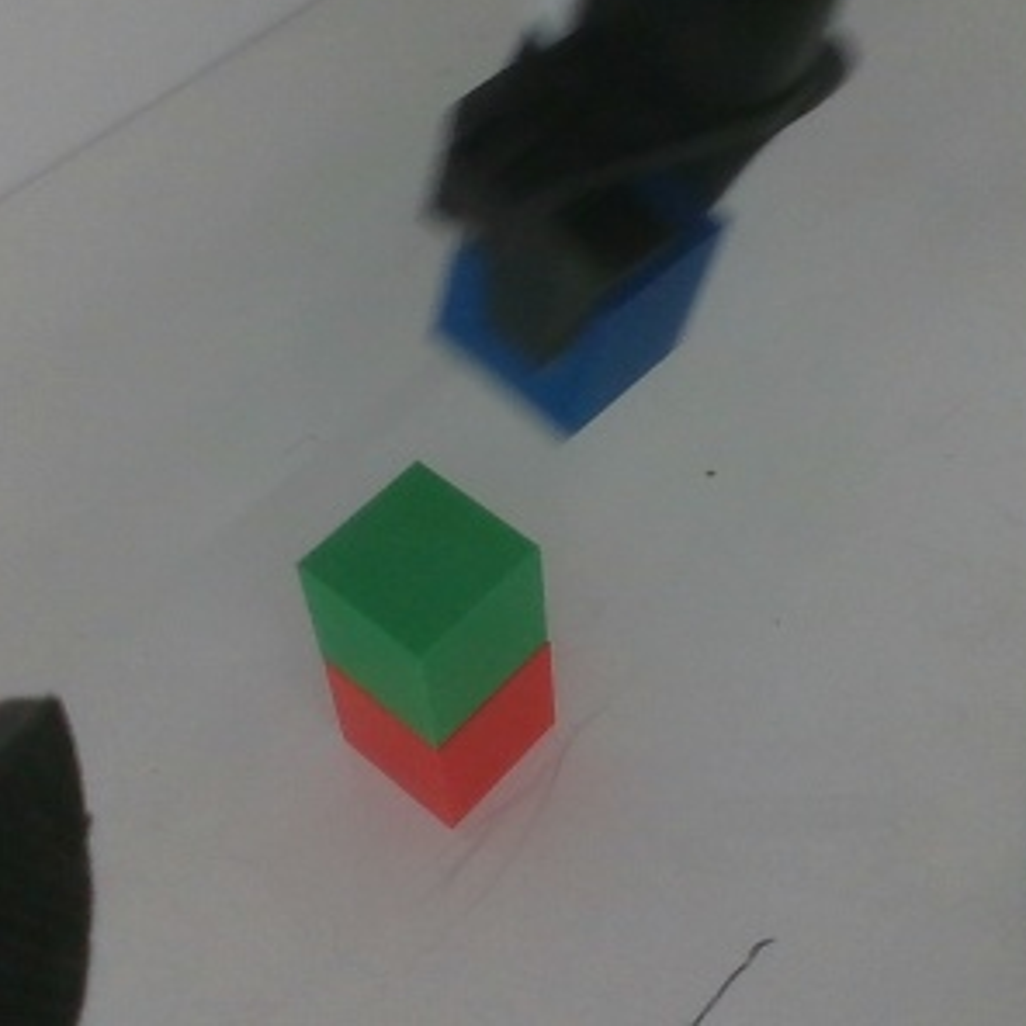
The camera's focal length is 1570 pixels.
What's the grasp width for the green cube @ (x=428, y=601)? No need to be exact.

approximately 7 cm

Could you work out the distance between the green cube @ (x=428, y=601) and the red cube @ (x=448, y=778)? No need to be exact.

approximately 8 cm

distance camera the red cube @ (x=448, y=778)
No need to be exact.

approximately 49 cm

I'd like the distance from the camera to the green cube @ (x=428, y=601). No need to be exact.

approximately 44 cm

